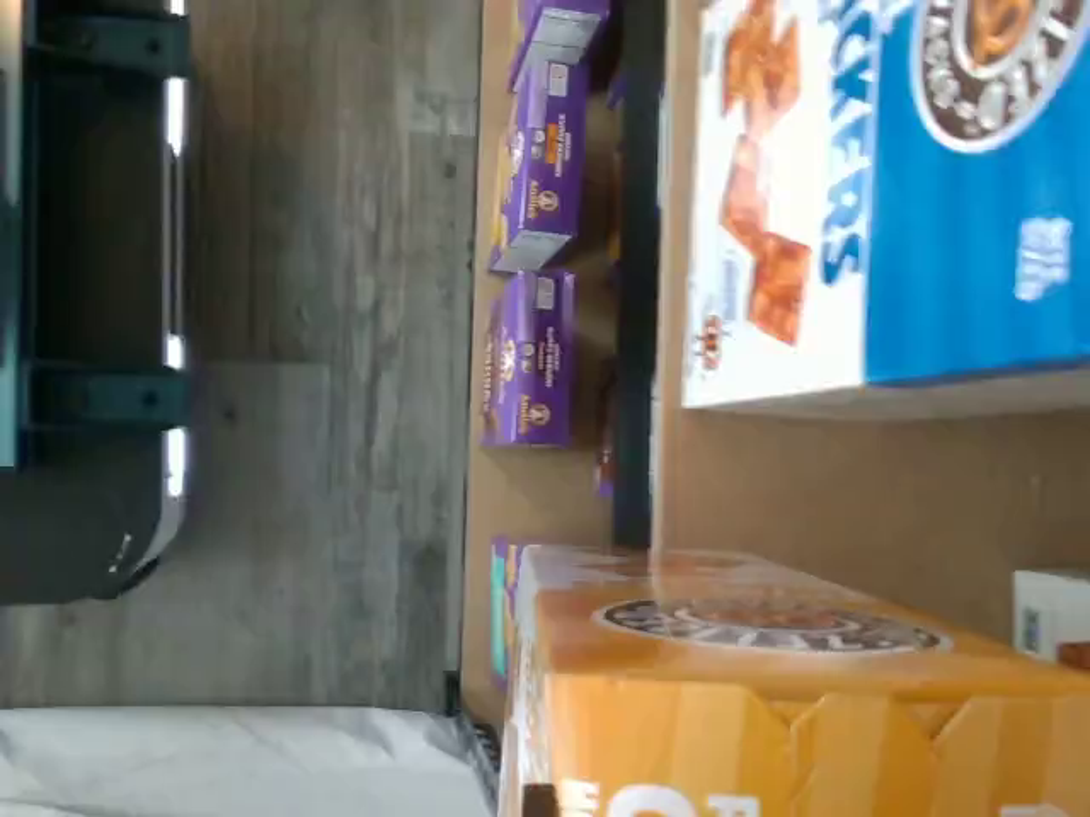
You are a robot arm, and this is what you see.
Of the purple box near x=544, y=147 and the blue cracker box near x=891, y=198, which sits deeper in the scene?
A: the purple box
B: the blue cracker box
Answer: A
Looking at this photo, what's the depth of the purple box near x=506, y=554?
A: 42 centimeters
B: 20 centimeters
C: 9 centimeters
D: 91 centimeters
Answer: D
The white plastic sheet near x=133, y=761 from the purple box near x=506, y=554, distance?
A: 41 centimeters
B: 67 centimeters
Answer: A
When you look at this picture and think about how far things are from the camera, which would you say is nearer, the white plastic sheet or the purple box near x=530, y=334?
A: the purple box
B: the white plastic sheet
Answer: A
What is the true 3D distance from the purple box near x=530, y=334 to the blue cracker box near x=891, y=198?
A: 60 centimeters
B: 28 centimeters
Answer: A
